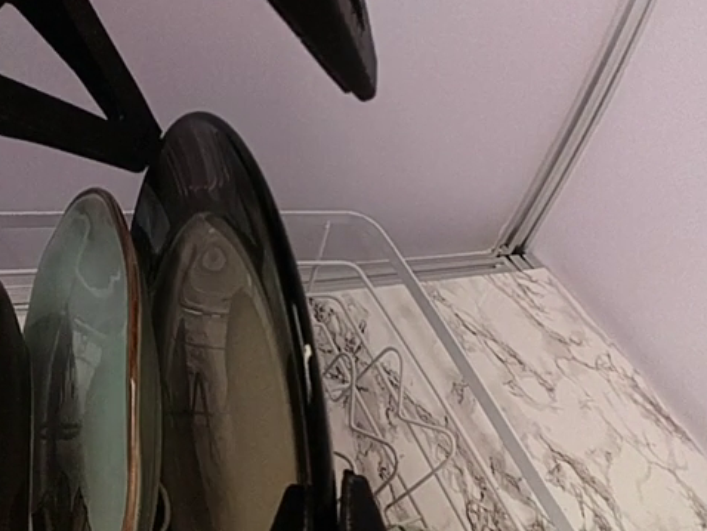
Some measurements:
Weighing the spot at pixel [442, 478] against the spot at pixel [648, 290] for camera distance, the nearer is the spot at pixel [442, 478].
The straight-line distance between the spot at pixel [135, 101] and the spot at pixel [648, 290] is 23.3 inches.
The depth at the spot at pixel [215, 401] is 5.2 inches.
From the lens, the spot at pixel [624, 256] is about 22.4 inches away.
The spot at pixel [83, 123] appears at a camera distance of 4.3 inches.
